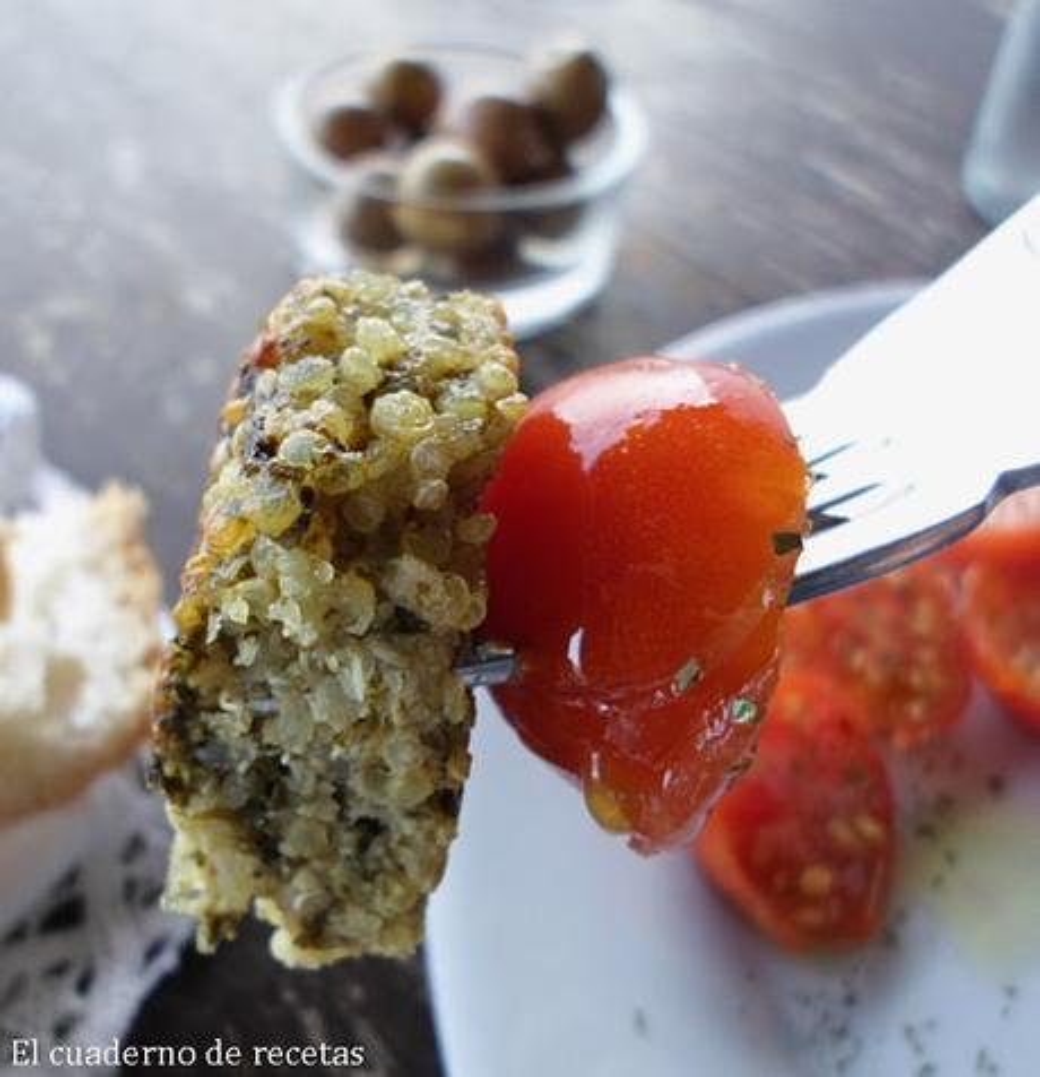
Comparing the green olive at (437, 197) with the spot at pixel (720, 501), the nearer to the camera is the spot at pixel (720, 501).
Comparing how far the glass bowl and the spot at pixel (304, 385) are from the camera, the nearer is the spot at pixel (304, 385).
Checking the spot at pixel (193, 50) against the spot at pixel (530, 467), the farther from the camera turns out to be the spot at pixel (193, 50).
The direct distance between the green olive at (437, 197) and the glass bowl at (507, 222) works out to 0.6 in.
